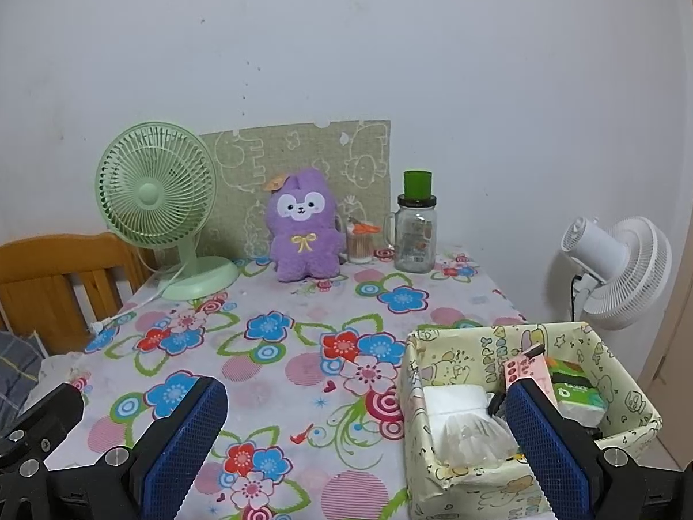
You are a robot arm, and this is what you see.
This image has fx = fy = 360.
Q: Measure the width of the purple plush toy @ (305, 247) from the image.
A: around 124 millimeters
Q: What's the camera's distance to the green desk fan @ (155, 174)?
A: around 459 millimeters
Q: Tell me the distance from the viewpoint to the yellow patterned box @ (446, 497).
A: around 190 millimeters
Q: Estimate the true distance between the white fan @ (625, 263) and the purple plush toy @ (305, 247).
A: around 699 millimeters
